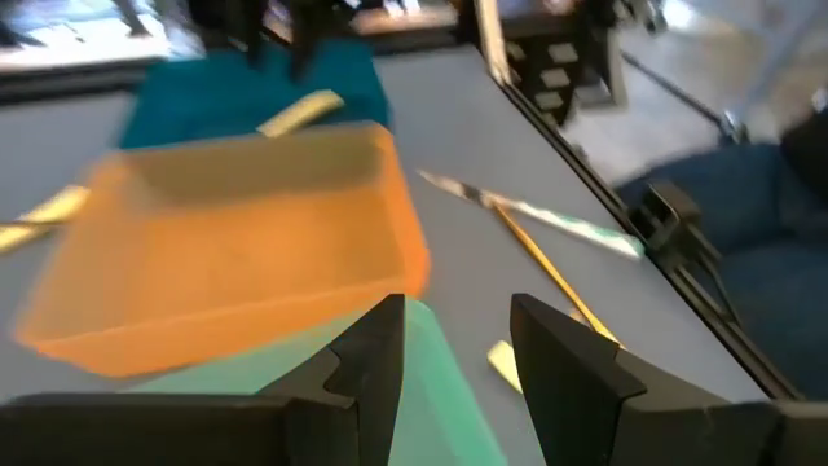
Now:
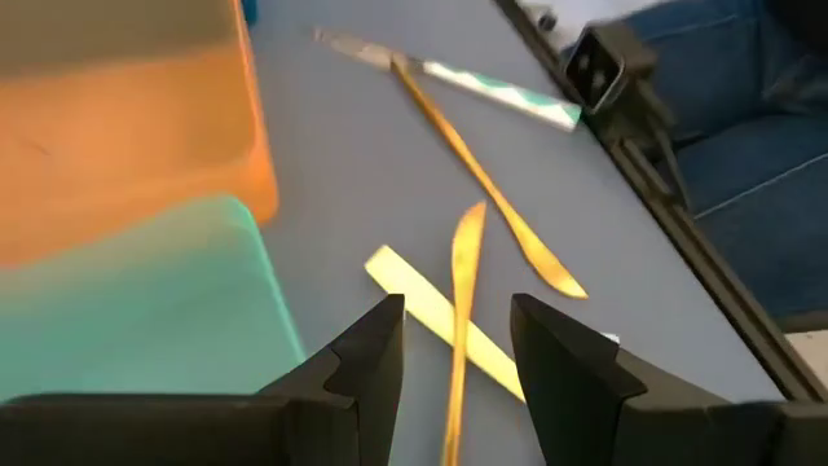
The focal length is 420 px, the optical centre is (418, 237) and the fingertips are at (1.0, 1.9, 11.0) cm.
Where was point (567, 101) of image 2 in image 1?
[628, 235]
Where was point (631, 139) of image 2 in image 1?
[686, 268]
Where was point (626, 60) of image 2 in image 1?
[676, 208]
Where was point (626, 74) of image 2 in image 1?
[678, 220]
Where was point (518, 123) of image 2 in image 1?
[594, 253]
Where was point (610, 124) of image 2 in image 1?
[667, 256]
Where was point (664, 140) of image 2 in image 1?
[713, 270]
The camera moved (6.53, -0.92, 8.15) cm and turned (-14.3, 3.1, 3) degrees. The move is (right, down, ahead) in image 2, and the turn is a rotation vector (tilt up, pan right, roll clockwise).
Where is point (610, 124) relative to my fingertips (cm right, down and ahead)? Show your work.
Same point in image 1: (667, 256)
Lens distortion: small, but there's too little parallax to triangulate reliably
Depth ≈ 28.3 cm
Right of the camera = (x − centre x) × depth / focal length = (610 − 418) × 28.3 / 420 = 12.9 cm
Down from the camera = (y − centre y) × depth / focal length = (124 − 237) × 28.3 / 420 = -7.6 cm
From the fingertips = (right, down, depth) − fingertips = (12.9, -7.6, 28.3) − (1.0, 1.9, 11.0) = (11.9, -9.5, 17.3) cm
Between the fingers? no
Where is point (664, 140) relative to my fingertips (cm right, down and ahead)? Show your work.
Same point in image 1: (713, 270)
Lens distortion: small, but there's too little parallax to triangulate reliably
Depth ≈ 25.8 cm
Right of the camera ≈ 15.3 cm
Down from the camera ≈ -6.0 cm
From the fingertips = (right, down, depth) − fingertips = (15.3, -6.0, 25.8) − (1.0, 1.9, 11.0) = (14.3, -7.9, 14.8) cm
Between the fingers? no
